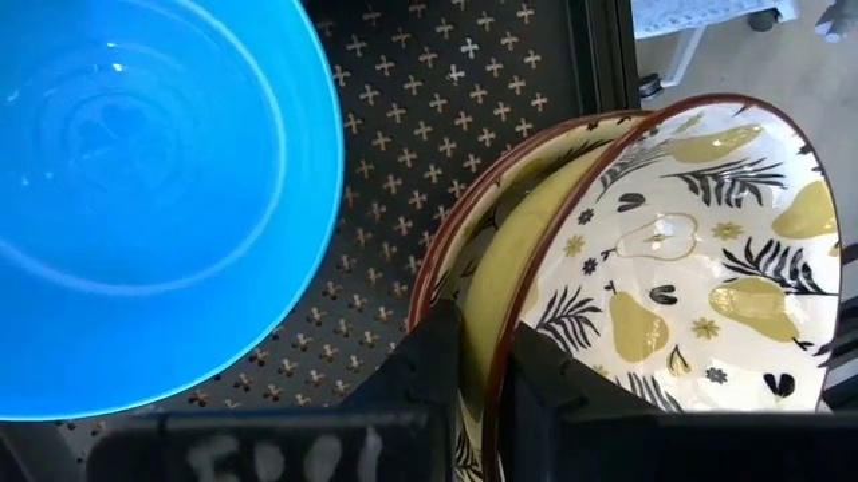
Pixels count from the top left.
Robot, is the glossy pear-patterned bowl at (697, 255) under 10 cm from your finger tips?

Yes

